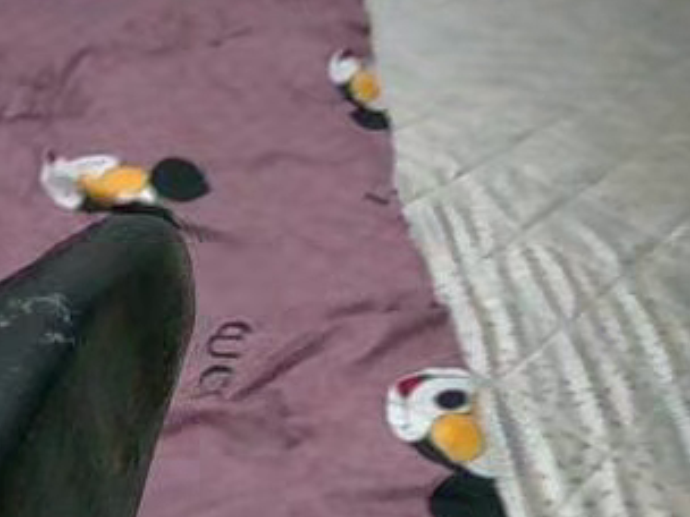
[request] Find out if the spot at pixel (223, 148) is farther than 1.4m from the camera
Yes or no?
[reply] no
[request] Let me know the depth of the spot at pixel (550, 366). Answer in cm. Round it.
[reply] approx. 68cm
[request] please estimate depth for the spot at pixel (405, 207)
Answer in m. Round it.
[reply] approx. 0.83m
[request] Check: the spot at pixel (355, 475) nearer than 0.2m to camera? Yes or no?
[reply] no
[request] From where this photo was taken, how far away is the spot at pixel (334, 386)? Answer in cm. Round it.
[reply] approx. 60cm
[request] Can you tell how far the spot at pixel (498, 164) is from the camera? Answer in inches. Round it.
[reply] approx. 36in
